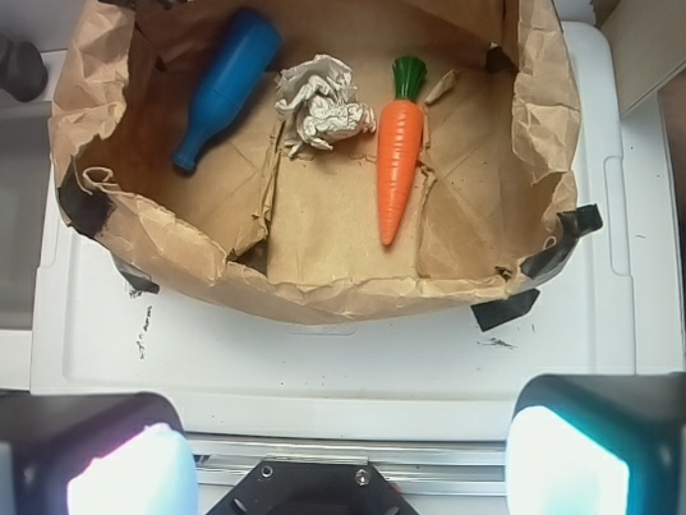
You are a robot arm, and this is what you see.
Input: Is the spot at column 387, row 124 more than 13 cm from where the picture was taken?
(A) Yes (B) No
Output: (A) Yes
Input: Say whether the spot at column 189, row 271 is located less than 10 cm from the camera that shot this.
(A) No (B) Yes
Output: (A) No
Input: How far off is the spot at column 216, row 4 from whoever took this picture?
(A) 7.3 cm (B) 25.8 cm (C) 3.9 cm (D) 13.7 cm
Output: (B) 25.8 cm
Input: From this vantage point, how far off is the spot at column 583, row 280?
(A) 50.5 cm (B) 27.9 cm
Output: (B) 27.9 cm
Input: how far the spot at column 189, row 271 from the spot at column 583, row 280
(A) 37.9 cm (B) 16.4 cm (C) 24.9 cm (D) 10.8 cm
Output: (C) 24.9 cm
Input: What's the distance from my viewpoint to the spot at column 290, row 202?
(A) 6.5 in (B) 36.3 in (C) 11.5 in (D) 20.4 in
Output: (C) 11.5 in
